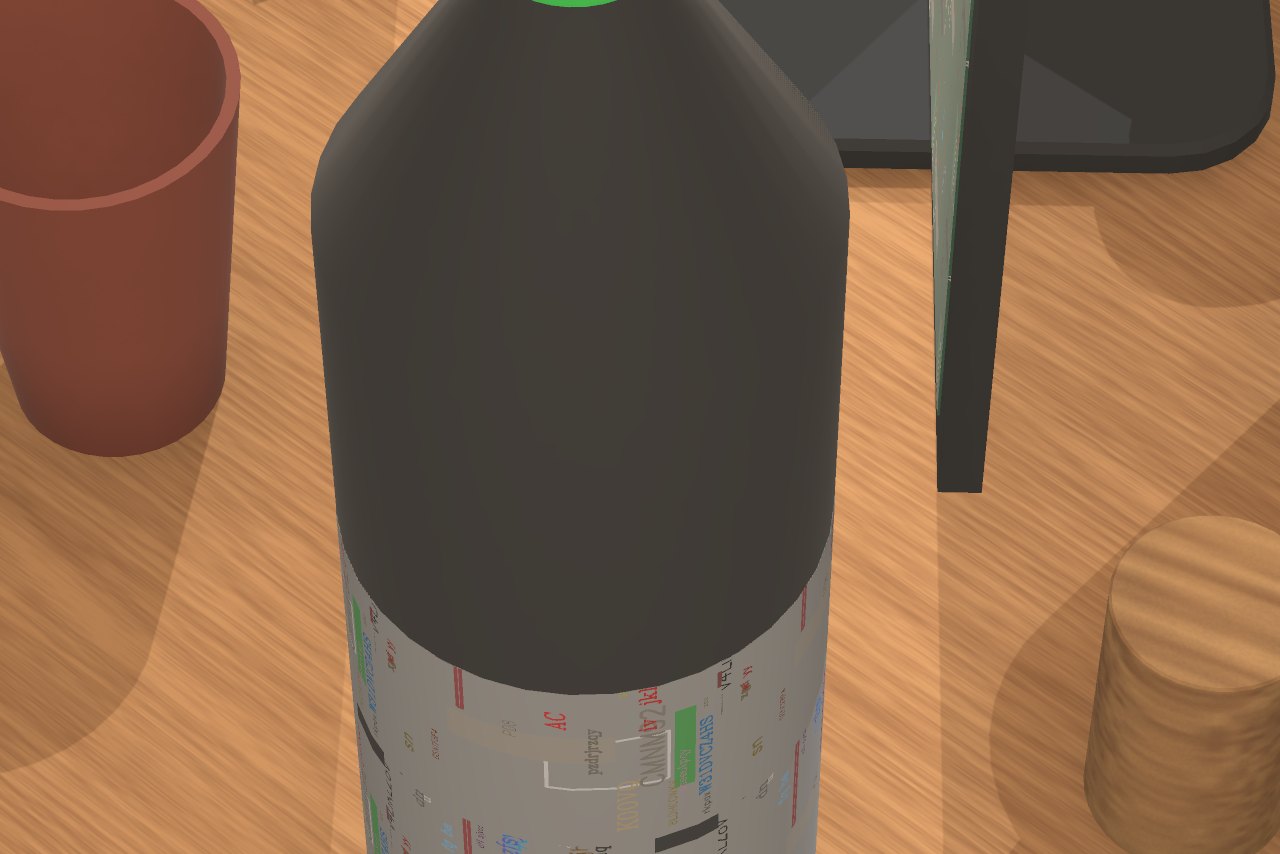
Query: How far does the camera sit from the cup near x=125, y=260 (mm)? Digits only.
Result: 936
Query: Work out how far pixel x=668, y=459 is from the camera's viewpoint. Give it in mm. Digits only.
Result: 724
Query: Which lies at a shorter distance from the camera: pixel x=550, y=764 or pixel x=1150, y=784?
Result: pixel x=550, y=764
